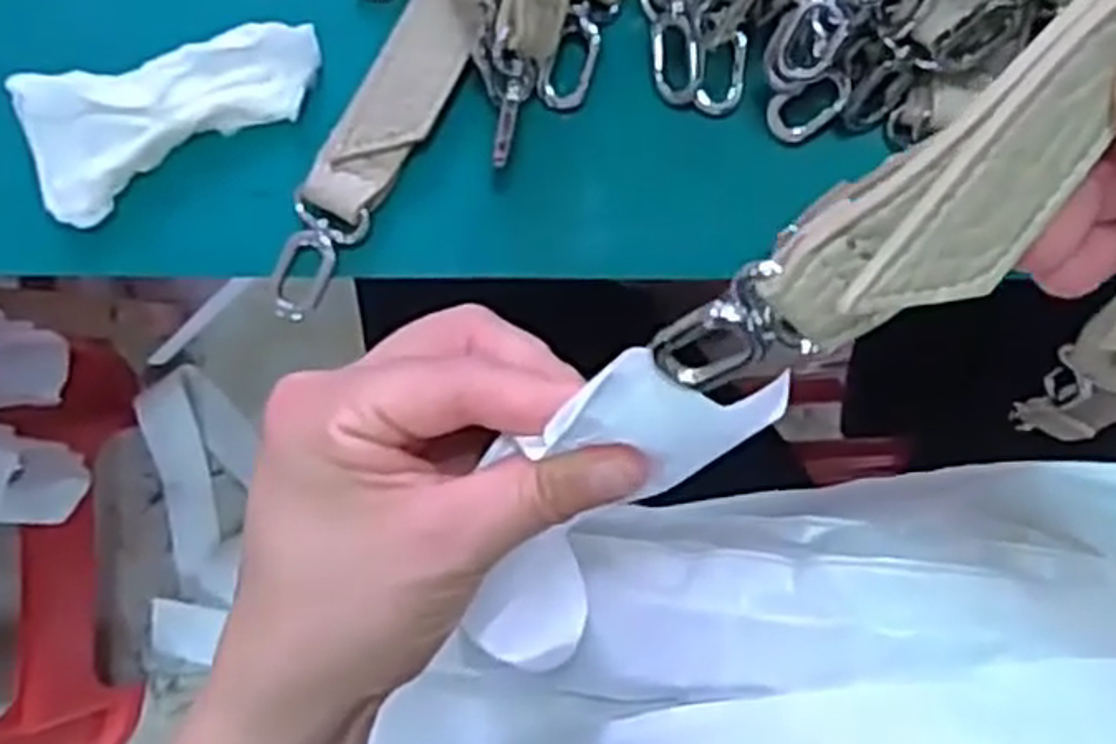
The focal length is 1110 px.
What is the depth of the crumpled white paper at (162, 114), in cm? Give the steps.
Endpoints: (19, 127), (320, 62)
True span ~ 9.8 cm
Span in pixels = sqrt((320 - 19)**2 + (127 - 62)**2) = 308 px
Distance from the camera = focal length * true span / span in pixels = 1110 * 9.8 / 308 = 35.3 cm
